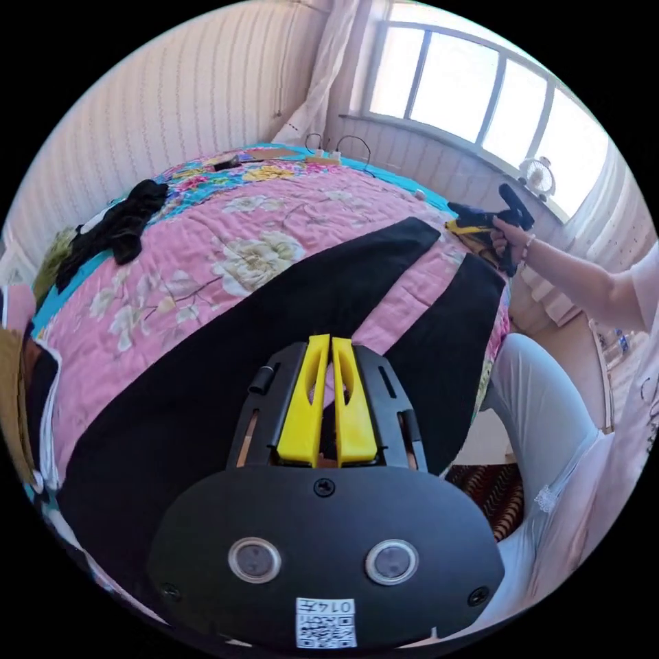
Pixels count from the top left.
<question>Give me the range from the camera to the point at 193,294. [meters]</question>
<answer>about 0.279 meters</answer>
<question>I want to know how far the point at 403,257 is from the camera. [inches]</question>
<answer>about 15.0 inches</answer>
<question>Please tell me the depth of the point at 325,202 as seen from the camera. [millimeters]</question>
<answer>about 479 millimeters</answer>
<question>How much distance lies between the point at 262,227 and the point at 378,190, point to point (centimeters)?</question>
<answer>about 52.6 centimeters</answer>
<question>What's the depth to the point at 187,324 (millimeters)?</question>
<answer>about 251 millimeters</answer>
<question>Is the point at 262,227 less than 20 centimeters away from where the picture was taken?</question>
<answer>nope</answer>
